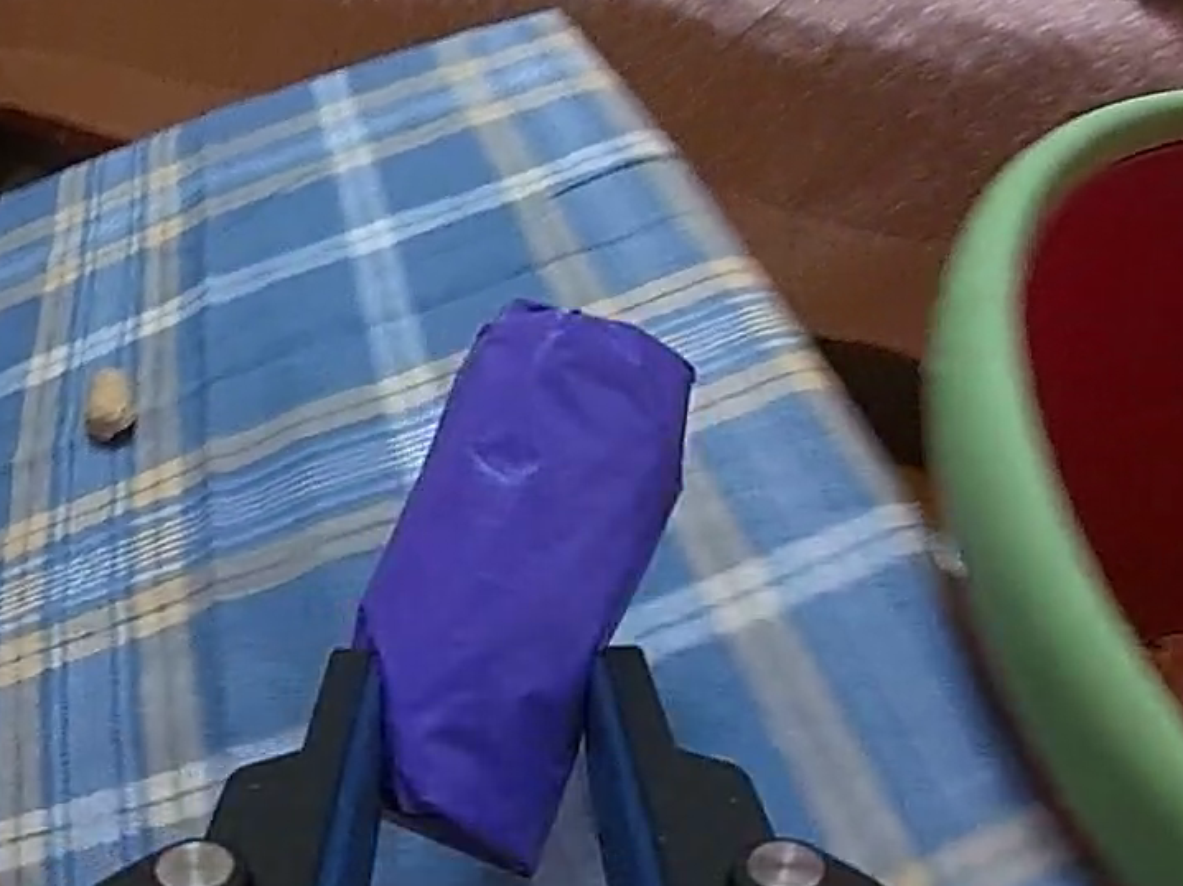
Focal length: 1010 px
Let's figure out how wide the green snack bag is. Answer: no green snack bag in this image
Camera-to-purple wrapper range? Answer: about 121 mm
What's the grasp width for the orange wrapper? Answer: not found
